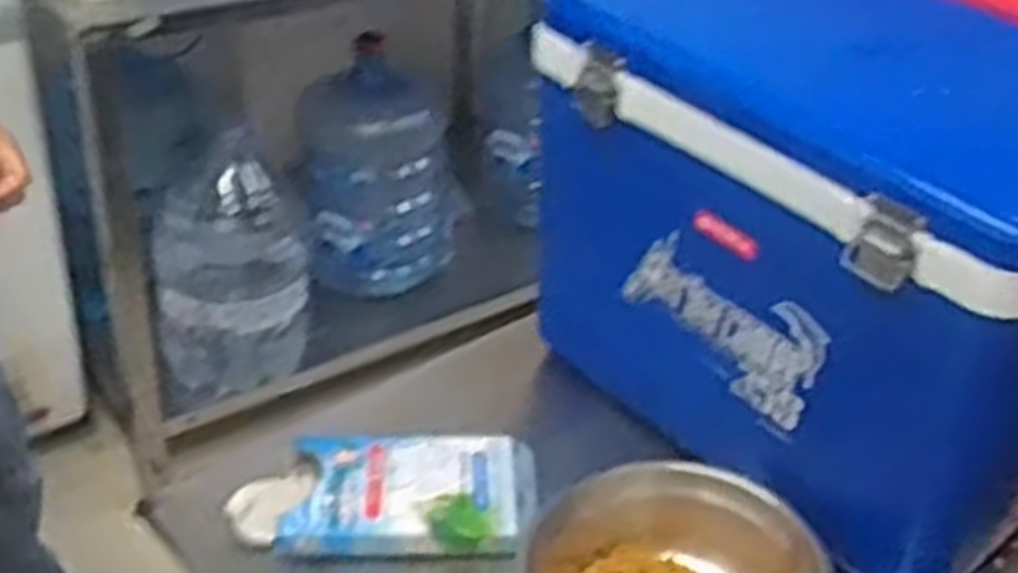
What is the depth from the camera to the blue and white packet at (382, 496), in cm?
103.7
